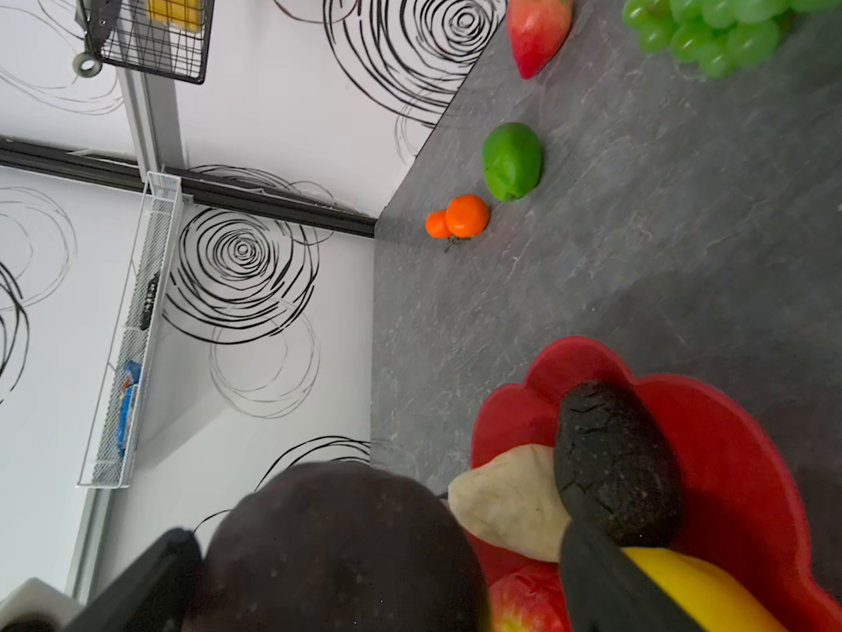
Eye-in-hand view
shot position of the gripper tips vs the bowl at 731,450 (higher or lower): Lower
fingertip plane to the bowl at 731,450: 7.0 centimeters
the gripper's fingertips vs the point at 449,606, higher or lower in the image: Higher
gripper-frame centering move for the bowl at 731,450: Right 14.6 centimeters, down 4.6 centimeters
